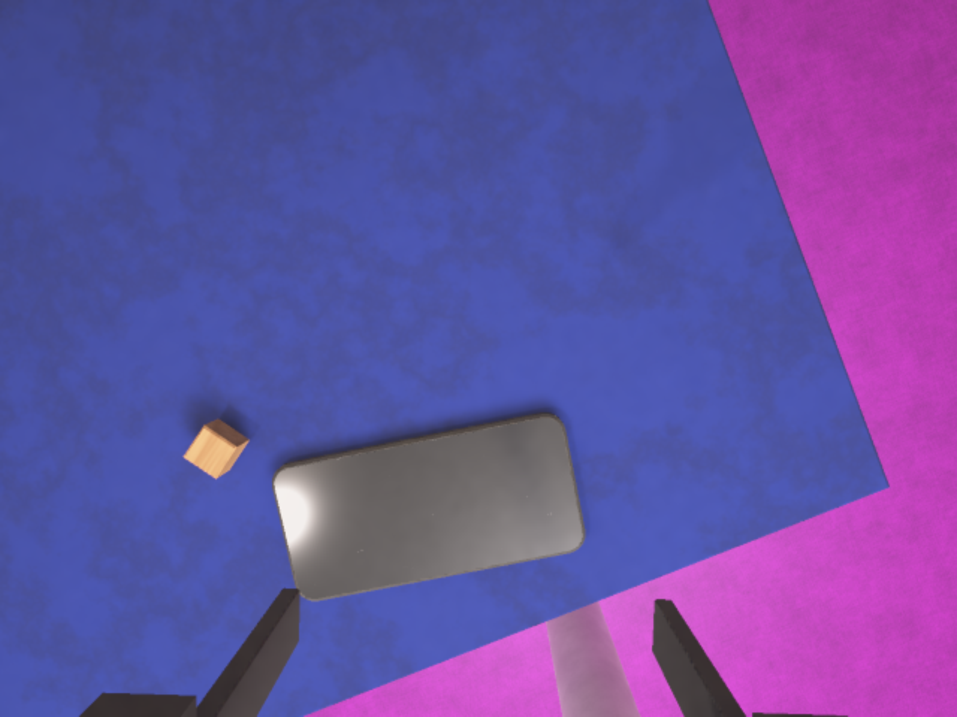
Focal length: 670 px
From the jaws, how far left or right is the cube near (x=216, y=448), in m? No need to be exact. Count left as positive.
0.13

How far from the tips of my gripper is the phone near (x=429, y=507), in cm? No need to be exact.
20

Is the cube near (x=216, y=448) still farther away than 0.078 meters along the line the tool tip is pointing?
yes

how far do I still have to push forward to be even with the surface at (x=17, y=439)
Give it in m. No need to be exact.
0.20

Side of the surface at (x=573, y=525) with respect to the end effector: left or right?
right

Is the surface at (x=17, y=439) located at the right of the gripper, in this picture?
no

